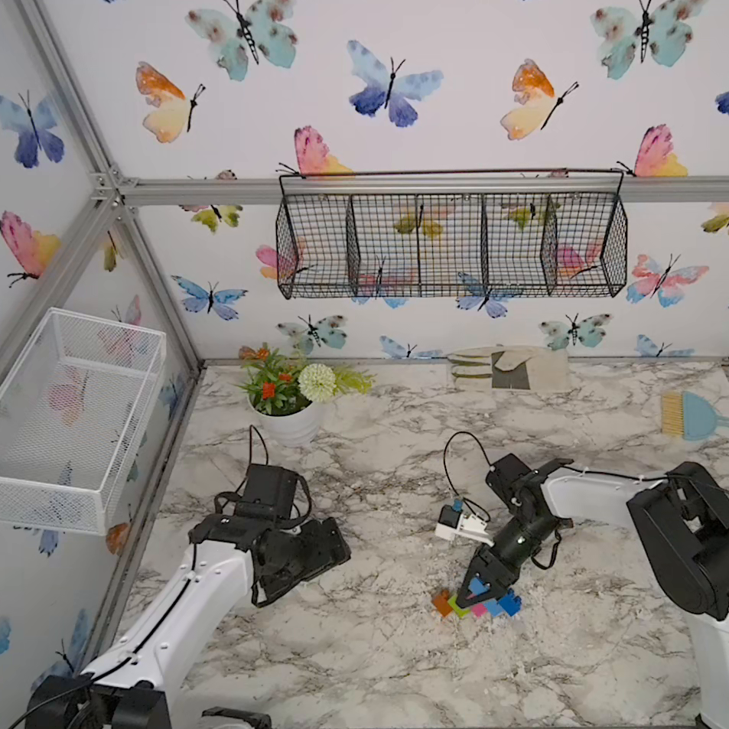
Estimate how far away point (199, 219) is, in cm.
101.4
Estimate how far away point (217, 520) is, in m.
0.621
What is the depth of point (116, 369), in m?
0.837
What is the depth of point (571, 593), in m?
0.916
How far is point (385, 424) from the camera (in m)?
1.129
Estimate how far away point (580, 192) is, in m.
0.942
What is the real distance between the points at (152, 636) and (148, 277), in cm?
80.0
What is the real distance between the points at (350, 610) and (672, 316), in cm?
84.6
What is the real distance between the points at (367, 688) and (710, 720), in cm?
44.8
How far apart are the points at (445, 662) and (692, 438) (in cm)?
63.0
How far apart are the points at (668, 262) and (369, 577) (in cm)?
79.8
